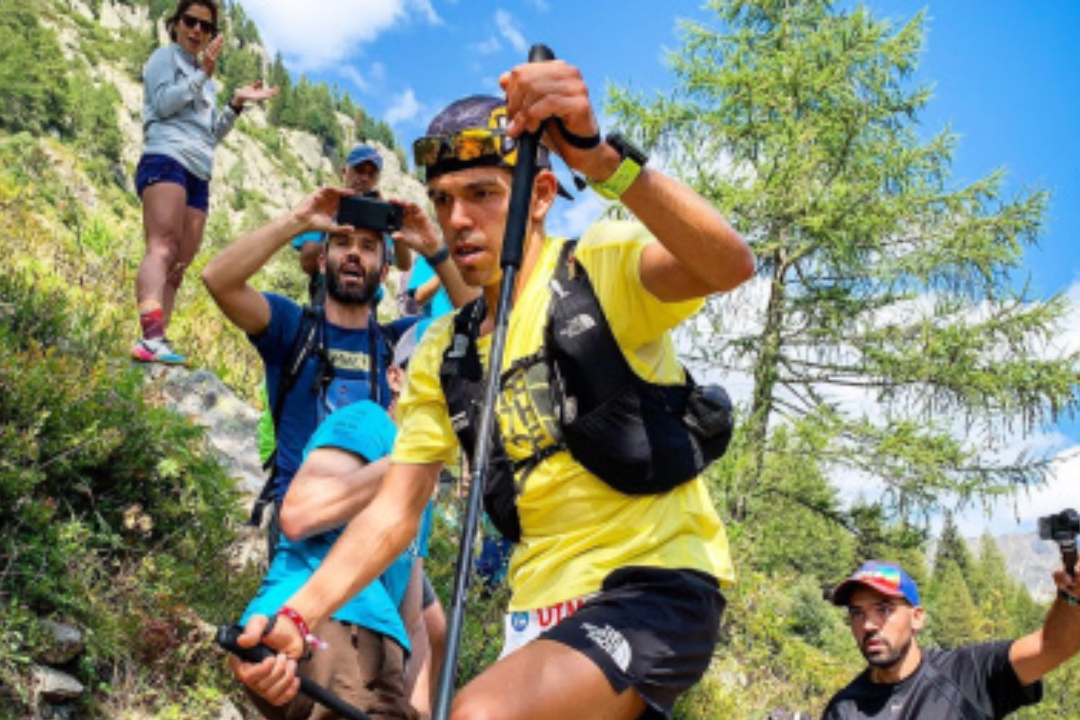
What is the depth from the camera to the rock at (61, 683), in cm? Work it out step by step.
Edges: (30, 672), (84, 691)
Physical span across the view ≈ 25.3 cm
Span in pixels = √((84 - 30)² + (691 - 672)²) = 57 px
Focal length ≈ 1030 px
Depth = focal length · physical span / span in pixels = 1030 · 25.3 / 57 = 457.2 cm
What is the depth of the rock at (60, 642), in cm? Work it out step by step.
Edges: (35, 647), (84, 647)
Physical span across the view ≈ 22.0 cm
Span in pixels = 84 - 35 = 49 px
Depth = focal length · physical span / span in pixels = 1030 · 22.0 / 49 = 462.4 cm
